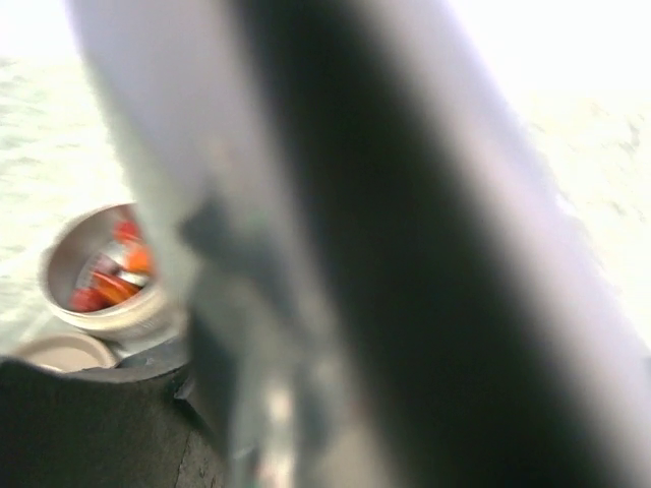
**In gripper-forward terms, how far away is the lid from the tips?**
53 millimetres

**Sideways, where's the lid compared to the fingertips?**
left 214 millimetres

